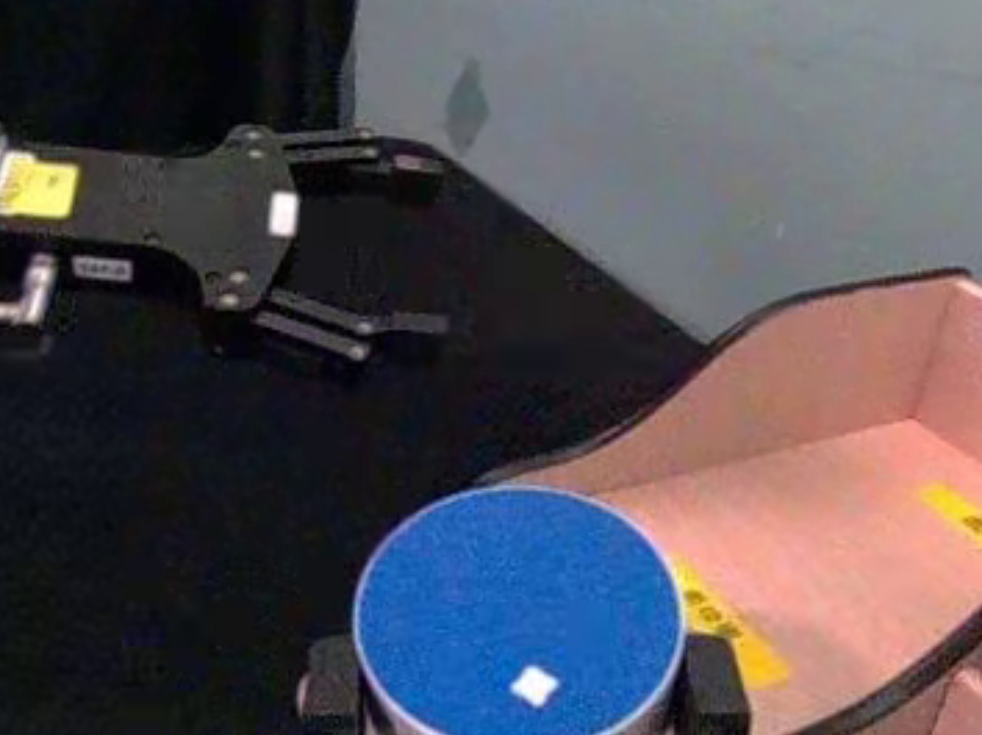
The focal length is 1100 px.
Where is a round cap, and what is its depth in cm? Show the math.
Position in the image: (517, 611)
Endpoints: (353, 621), (681, 621)
Span in the image = 681 - 353 = 328 px
Physical span ~ 4.5 cm
Distance from the camera = focal length * physical span / span in the image = 1100 * 4.5 / 328 = 15.1 cm
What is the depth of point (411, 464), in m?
0.486
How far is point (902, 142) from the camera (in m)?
0.490
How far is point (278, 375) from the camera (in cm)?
54.4
